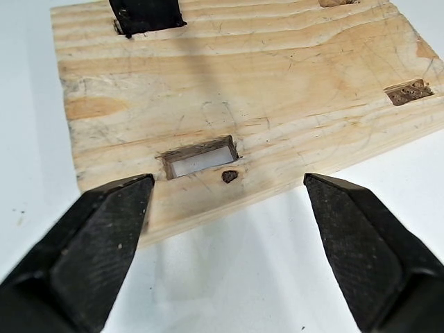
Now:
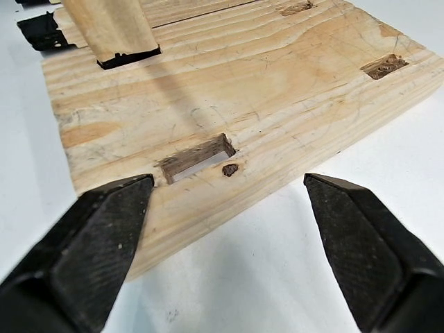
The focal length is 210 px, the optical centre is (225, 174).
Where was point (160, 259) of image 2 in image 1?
hidden
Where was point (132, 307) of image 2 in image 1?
hidden
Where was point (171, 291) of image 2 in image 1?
hidden
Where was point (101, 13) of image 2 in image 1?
out of view
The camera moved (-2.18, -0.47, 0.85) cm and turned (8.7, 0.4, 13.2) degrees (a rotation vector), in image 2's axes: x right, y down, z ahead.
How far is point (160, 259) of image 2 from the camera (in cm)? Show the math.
Match in image 1: hidden, so can't triangulate
Depth ≈ 10.1 cm
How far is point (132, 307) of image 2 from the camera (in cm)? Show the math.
Match in image 1: hidden, so can't triangulate
Depth ≈ 9.7 cm
